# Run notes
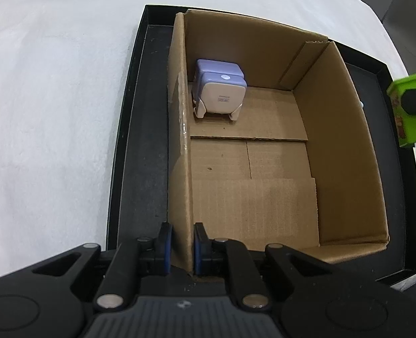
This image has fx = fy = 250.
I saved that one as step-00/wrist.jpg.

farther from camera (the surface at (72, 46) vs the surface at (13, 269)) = the surface at (72, 46)
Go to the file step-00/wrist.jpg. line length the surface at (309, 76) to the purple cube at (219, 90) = 115 mm
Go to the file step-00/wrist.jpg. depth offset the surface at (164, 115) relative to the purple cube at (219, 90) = 34 mm
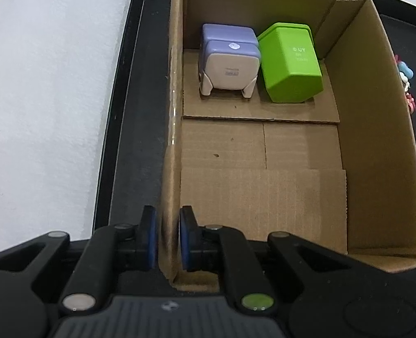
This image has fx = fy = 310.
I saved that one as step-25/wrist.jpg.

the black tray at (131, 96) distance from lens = 257 mm
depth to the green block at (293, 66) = 218 mm
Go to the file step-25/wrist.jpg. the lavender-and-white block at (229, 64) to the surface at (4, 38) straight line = 259 mm
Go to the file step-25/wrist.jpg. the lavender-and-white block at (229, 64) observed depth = 223 mm
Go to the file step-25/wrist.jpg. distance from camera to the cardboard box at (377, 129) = 205 mm
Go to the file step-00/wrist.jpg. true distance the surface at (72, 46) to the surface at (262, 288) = 349 mm
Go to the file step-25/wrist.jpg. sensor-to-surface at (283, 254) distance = 88 mm
